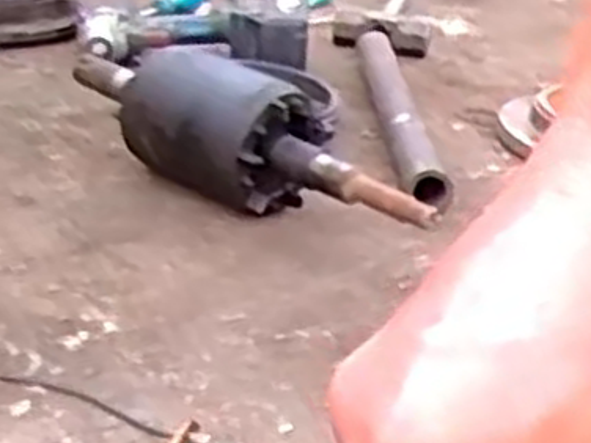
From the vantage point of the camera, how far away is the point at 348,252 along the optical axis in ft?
3.090

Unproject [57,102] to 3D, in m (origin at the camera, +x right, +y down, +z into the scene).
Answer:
(-0.229, -0.114, 1.170)

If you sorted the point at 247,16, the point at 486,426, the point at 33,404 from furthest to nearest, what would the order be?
the point at 247,16 > the point at 33,404 > the point at 486,426

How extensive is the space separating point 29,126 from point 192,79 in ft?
0.750

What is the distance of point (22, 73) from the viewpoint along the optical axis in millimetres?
1246

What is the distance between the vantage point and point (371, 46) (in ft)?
4.474

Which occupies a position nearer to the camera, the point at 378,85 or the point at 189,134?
the point at 189,134

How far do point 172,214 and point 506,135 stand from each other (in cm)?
42.0

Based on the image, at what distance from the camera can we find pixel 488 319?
0.214 meters

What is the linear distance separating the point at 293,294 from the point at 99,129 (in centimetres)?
32.2

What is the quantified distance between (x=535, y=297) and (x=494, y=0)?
4.783 feet

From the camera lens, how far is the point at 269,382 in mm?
742

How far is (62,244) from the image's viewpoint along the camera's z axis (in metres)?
0.881

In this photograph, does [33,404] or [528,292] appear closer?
[528,292]

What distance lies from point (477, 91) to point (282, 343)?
634 mm

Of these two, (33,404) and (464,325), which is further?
(33,404)

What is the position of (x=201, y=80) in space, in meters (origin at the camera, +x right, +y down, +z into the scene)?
(-0.074, -0.112, 0.957)

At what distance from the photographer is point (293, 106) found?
93.3cm

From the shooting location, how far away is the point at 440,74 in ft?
4.480

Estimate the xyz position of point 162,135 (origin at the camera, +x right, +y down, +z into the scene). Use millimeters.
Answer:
(-107, -69, 971)

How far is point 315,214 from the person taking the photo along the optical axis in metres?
0.971

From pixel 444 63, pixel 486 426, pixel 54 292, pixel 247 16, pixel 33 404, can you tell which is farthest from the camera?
pixel 444 63

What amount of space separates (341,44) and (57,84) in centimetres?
35.2
